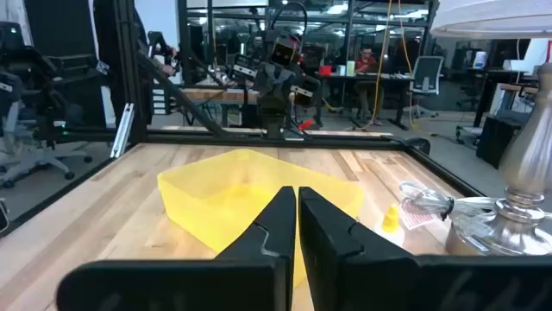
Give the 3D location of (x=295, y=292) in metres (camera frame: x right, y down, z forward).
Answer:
(0.023, 0.150, 0.303)

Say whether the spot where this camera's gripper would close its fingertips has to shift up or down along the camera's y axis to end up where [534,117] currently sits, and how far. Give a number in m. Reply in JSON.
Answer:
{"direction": "up", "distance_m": 0.058}

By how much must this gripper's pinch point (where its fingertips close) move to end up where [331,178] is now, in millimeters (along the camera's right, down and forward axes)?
(76, 18, 314)

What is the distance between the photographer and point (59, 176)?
240.4 cm

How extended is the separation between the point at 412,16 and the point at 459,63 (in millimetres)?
1049

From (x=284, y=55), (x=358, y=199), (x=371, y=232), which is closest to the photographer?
(x=371, y=232)

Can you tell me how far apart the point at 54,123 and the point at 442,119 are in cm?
533.4

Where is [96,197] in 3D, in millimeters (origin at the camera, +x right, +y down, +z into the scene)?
(-303, 74, 475)

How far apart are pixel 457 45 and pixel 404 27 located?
2.989 feet

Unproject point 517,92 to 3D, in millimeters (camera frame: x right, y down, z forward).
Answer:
(2813, -714, 3204)

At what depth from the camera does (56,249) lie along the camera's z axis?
34.9 centimetres

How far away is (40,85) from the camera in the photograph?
0.692 m

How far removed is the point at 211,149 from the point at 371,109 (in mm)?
4273

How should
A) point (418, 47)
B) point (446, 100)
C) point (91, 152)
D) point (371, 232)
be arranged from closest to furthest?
1. point (371, 232)
2. point (91, 152)
3. point (418, 47)
4. point (446, 100)

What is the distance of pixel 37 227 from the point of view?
38.9cm

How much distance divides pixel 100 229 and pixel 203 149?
362 millimetres

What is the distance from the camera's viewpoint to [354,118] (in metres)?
4.789

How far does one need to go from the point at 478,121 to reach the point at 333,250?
16.287 feet

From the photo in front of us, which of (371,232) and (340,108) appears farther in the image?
(340,108)

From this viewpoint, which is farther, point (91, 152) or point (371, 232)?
point (91, 152)

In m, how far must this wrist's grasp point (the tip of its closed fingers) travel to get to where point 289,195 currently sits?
0.013

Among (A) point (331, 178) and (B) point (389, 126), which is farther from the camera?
(B) point (389, 126)

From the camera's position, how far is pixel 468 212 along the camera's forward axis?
0.375 m

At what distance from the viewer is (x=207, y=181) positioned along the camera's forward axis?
0.483 metres

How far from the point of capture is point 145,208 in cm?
44.9

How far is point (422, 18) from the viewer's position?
4210 mm

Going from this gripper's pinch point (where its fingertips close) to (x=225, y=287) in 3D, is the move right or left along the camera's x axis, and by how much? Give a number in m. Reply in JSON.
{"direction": "left", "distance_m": 0.017}
